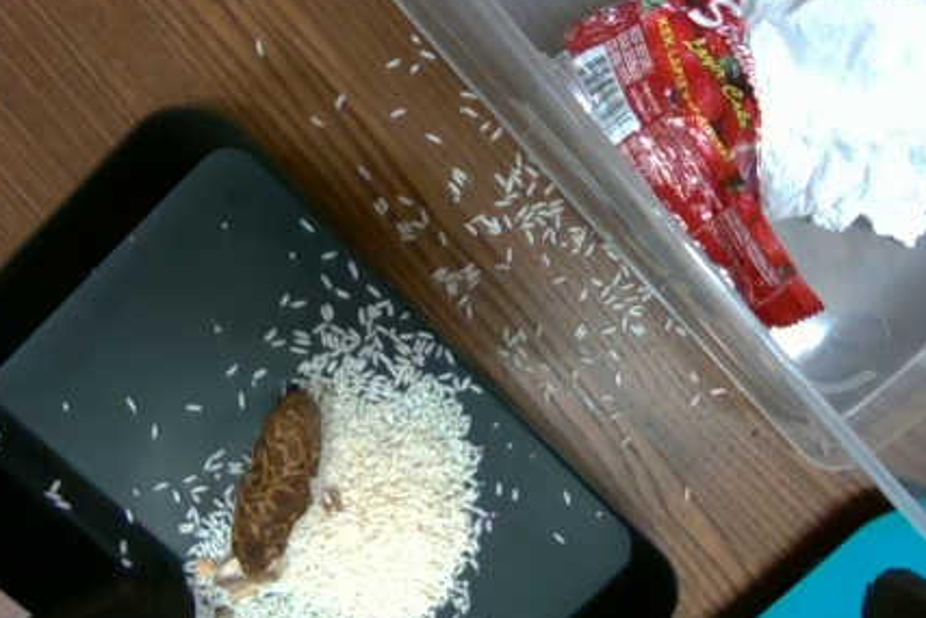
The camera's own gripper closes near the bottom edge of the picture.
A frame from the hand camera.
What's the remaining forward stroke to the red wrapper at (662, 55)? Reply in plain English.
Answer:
Ignoring sideways offset, the red wrapper at (662, 55) is ahead of the fingertips along the approach axis by 195 millimeters.
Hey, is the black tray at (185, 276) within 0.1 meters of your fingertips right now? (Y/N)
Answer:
N
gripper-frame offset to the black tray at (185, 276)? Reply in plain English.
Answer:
Using the gripper's own axes, the move from the fingertips to the black tray at (185, 276) is 139 millimeters to the left, 26 millimeters down and 194 millimeters forward.
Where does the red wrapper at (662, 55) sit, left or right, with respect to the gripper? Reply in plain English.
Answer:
Relative to the gripper, the red wrapper at (662, 55) is on the right.
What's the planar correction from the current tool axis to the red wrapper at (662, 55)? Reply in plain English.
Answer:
The sideways and vertical offset from the gripper's axis to the red wrapper at (662, 55) is 45 millimeters to the right and 56 millimeters up.
